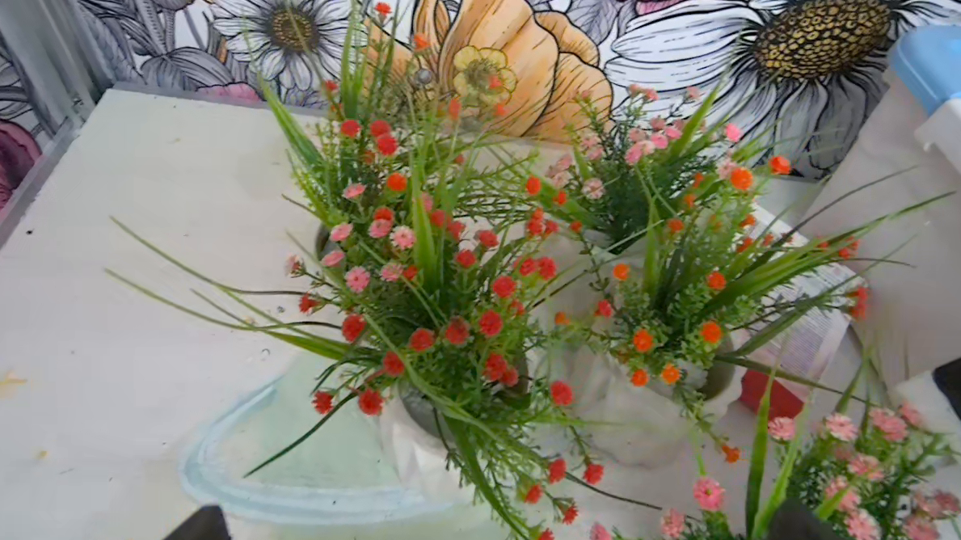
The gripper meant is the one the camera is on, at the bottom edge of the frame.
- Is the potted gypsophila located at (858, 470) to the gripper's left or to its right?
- right
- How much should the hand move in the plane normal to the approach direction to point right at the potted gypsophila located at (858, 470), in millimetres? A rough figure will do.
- right by 140 mm / down by 88 mm
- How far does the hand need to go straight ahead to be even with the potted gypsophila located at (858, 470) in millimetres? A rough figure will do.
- about 89 mm
